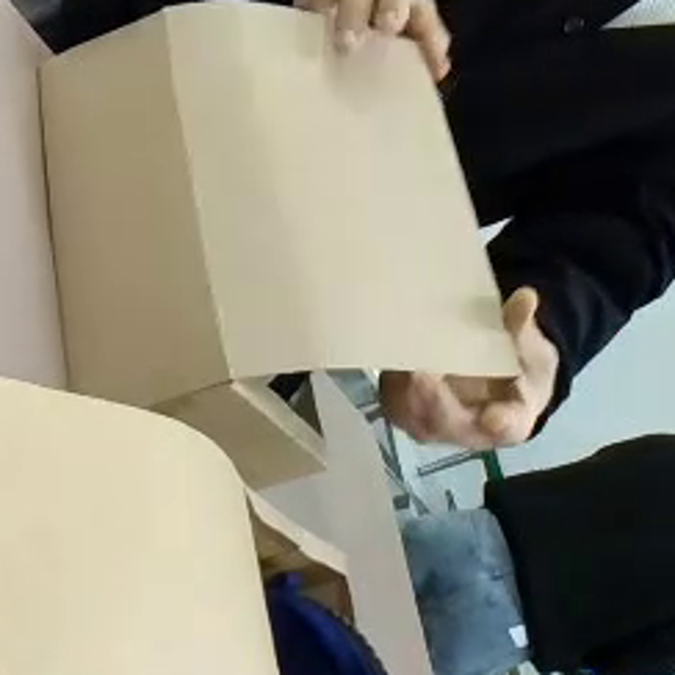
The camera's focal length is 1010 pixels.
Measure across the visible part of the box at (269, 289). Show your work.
Physical size ~ 28.6 cm
Opposite edges: (185, 7), (321, 464)
Apparent size = sqrt((321 - 185)**2 + (464 - 7)**2) = 477 px
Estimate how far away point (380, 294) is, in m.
0.534
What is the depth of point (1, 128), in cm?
47.5
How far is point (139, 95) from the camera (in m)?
0.512
